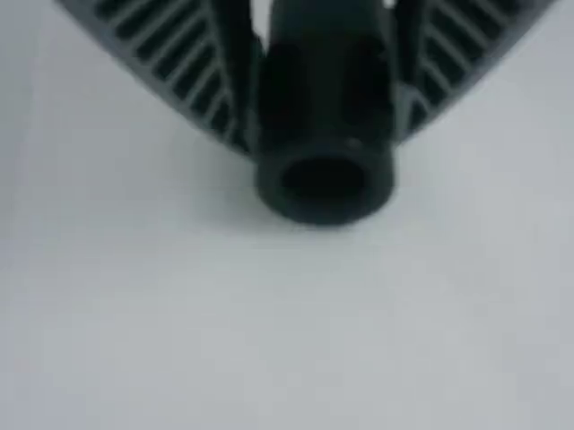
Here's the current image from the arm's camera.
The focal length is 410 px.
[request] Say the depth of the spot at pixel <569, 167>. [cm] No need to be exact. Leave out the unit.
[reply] 12
